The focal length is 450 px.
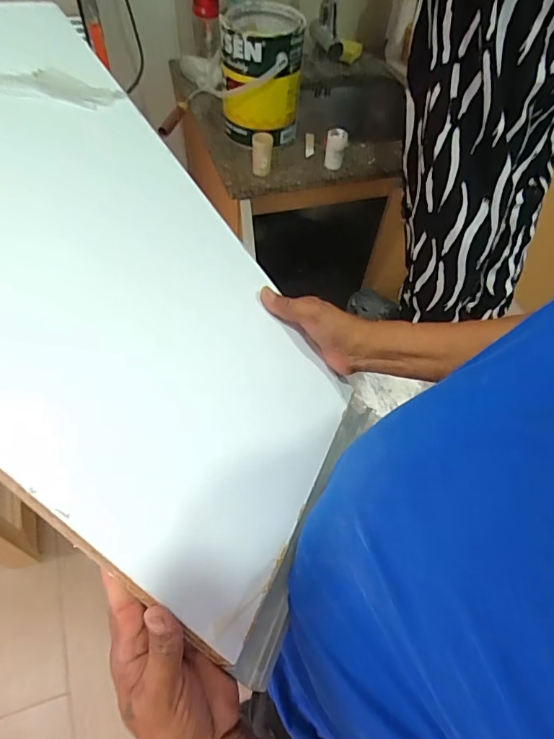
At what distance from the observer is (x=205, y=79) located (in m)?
1.19

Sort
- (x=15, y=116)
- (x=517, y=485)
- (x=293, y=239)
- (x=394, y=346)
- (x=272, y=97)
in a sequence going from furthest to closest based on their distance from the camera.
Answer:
(x=293, y=239) > (x=272, y=97) > (x=394, y=346) > (x=15, y=116) > (x=517, y=485)

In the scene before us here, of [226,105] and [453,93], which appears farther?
[226,105]

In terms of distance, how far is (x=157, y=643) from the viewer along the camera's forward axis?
29.2 centimetres

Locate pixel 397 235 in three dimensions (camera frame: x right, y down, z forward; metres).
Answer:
(0.311, -0.333, 1.201)

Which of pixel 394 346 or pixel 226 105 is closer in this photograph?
pixel 394 346

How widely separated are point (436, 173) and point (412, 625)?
68.0 centimetres

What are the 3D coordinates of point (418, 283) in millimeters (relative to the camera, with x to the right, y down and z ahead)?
(266, -153, 868)

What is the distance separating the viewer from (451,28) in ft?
1.99

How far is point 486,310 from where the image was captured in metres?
0.98

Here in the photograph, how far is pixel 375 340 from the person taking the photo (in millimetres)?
506

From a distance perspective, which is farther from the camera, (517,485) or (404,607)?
(404,607)

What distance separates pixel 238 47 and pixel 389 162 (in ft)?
1.25

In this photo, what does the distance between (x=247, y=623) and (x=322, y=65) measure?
4.423ft

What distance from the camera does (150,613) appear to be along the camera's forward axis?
0.29 m

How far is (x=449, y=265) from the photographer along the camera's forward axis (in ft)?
2.63

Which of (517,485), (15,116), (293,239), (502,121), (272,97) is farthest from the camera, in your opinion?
(293,239)

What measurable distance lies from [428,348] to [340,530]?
0.841 ft

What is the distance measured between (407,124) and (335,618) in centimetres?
73.3

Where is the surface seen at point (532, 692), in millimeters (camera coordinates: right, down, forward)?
(86, 109, 142)

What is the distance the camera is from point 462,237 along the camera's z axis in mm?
754

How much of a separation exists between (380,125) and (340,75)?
0.30 metres

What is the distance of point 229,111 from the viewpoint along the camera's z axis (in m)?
0.98
